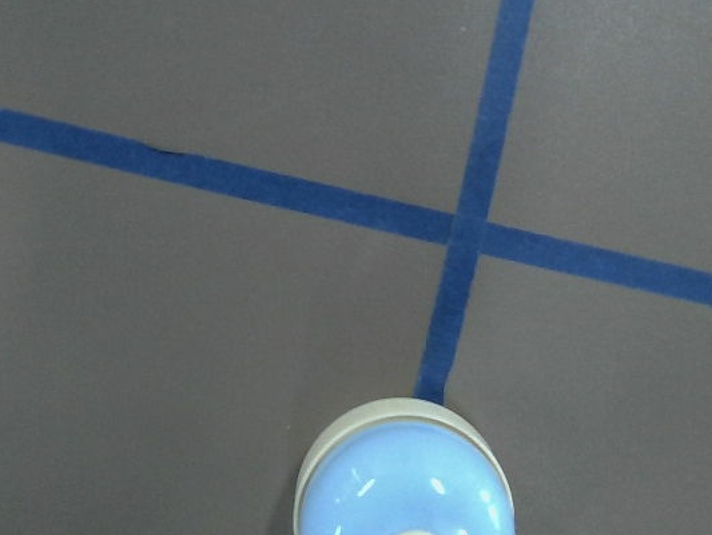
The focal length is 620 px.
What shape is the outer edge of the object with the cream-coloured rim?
The visible part of its outer edge is curved, like part of a circle.
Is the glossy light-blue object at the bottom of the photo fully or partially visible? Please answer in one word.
Partially
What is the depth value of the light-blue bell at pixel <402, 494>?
Roughly 160 mm from the viewpoint.
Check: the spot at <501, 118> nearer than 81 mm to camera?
No.
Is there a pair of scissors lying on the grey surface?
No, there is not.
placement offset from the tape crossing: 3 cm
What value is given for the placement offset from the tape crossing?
3 cm
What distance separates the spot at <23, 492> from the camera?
Depth: 190 mm.
